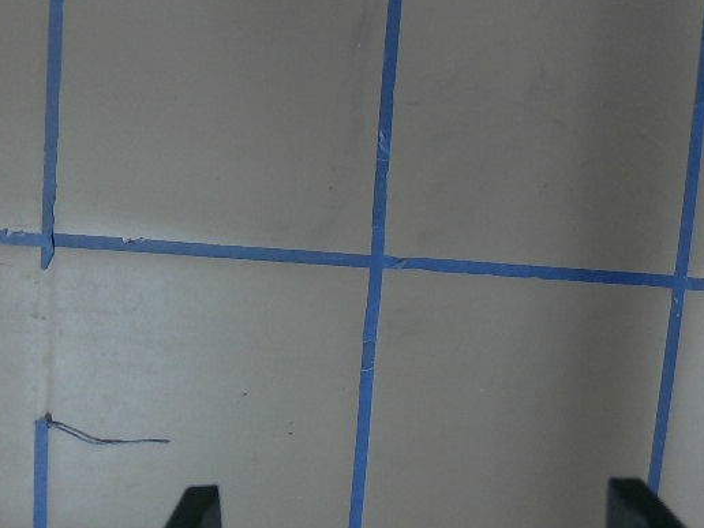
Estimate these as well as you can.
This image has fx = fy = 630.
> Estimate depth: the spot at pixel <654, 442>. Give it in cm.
Its depth is about 50.5 centimeters.
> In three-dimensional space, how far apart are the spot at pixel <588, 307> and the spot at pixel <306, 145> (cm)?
I'd say 25.1 centimeters.
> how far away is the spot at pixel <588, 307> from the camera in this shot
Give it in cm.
The depth is 49.2 centimeters.
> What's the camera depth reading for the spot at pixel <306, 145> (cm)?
Around 47.5 centimeters.
